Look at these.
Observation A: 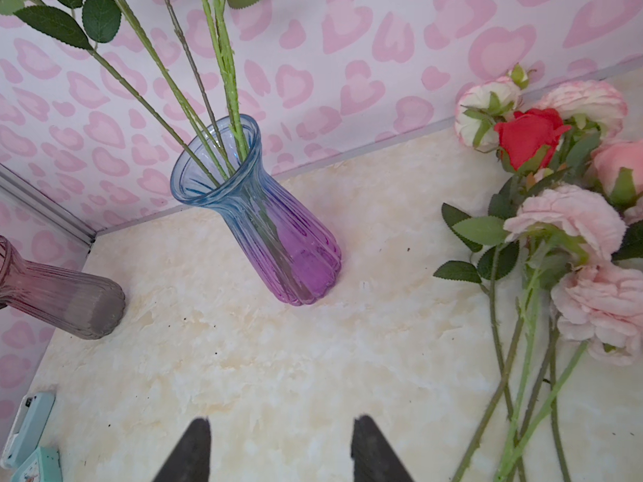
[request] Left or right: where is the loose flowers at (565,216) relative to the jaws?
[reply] right
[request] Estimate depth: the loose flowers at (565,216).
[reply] 0.266 m
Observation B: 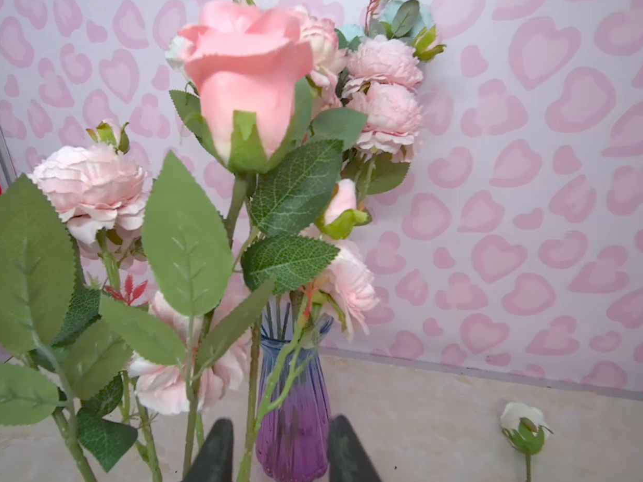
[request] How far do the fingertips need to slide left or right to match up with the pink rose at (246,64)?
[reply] left 0.009 m
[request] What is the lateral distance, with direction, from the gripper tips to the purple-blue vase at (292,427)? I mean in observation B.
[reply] right 0.020 m
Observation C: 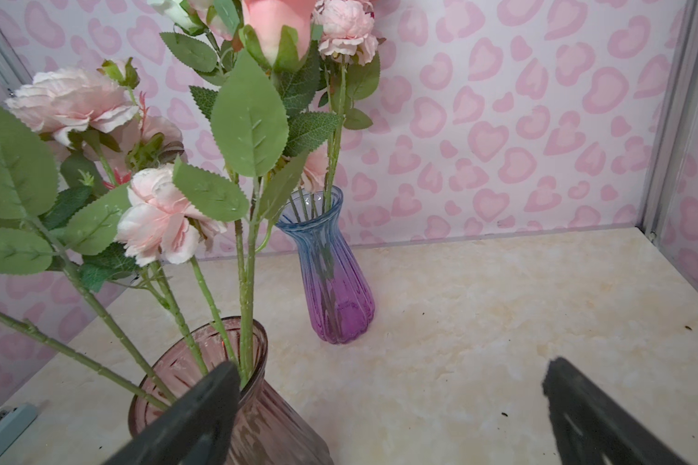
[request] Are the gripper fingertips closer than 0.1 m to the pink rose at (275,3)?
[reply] no
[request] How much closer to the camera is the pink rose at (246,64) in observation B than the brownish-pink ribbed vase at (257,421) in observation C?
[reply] 0.128 m
